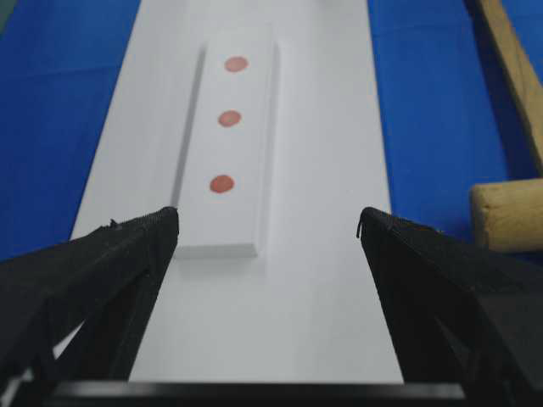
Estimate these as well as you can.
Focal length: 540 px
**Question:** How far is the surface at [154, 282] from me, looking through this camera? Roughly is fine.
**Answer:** Around 15 cm

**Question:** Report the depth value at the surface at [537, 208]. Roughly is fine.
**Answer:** Around 30 cm

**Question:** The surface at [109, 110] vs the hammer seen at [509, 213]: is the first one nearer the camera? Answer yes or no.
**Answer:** No

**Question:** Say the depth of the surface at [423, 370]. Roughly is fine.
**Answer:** Around 12 cm

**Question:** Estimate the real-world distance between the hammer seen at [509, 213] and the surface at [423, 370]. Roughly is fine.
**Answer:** Around 22 cm

